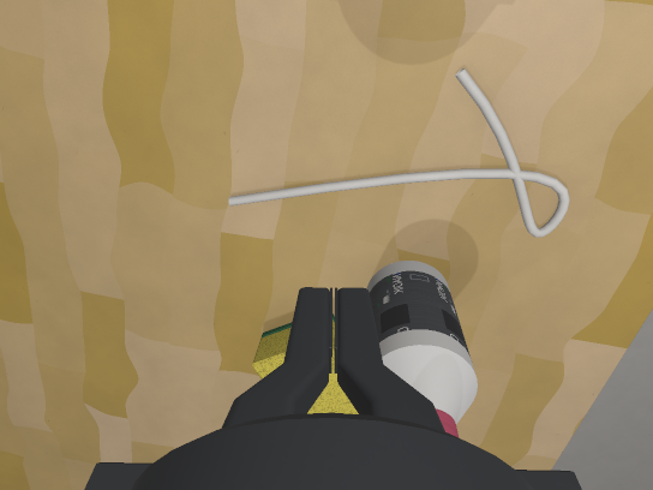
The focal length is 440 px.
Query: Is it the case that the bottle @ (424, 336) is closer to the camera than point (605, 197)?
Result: yes
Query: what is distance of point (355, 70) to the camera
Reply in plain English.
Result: The range from the camera to point (355, 70) is 26.2 cm.
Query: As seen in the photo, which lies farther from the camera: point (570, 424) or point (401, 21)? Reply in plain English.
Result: Between point (570, 424) and point (401, 21), the more distant from the lens is point (570, 424).
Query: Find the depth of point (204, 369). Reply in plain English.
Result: The camera is separated from point (204, 369) by 38.3 cm.
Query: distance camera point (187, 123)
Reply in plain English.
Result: The distance from the camera to point (187, 123) is 28.5 cm.
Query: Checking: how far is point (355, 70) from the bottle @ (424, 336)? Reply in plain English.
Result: The bottle @ (424, 336) lies at a distance from point (355, 70) of about 16.1 cm.
